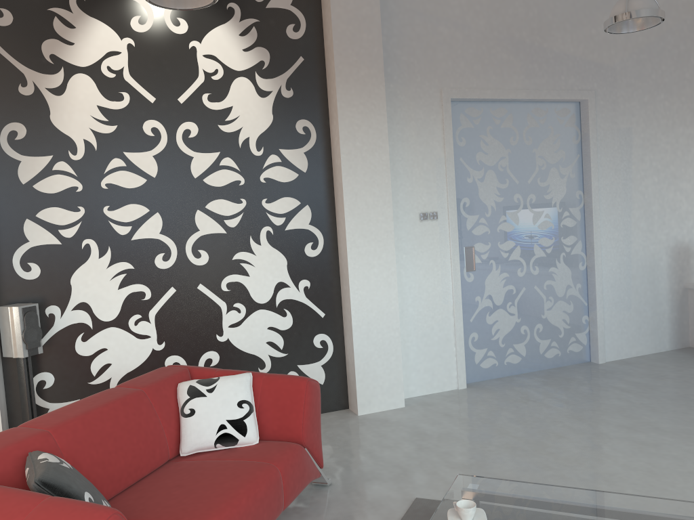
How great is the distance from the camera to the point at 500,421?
4.31 m

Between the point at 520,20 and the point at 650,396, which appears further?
the point at 520,20

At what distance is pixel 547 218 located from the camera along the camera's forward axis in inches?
218

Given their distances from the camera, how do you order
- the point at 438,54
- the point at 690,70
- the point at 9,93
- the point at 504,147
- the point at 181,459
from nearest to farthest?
the point at 181,459, the point at 9,93, the point at 438,54, the point at 504,147, the point at 690,70

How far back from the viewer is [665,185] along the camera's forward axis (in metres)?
5.91

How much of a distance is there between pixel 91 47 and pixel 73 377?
225cm

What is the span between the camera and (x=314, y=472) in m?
3.19

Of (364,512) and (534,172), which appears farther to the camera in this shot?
(534,172)

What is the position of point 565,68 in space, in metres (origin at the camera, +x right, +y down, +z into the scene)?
(1.98, -1.74, 5.44)

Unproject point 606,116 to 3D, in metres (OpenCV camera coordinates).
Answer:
(2.42, -1.35, 5.62)

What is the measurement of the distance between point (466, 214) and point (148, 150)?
2.67m

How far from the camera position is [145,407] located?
9.79 ft

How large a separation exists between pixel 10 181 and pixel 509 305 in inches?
161

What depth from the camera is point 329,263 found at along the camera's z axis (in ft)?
15.5

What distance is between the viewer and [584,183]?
5.66 metres

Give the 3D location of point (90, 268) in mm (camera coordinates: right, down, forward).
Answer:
(-1763, 58, 4131)

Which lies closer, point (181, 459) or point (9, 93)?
point (181, 459)

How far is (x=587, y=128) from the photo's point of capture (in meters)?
5.55

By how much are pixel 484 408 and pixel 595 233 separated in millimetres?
2123

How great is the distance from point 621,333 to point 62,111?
517 cm

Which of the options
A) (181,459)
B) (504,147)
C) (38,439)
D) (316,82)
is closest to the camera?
(38,439)

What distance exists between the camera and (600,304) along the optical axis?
565 cm

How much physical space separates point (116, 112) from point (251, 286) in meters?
1.54
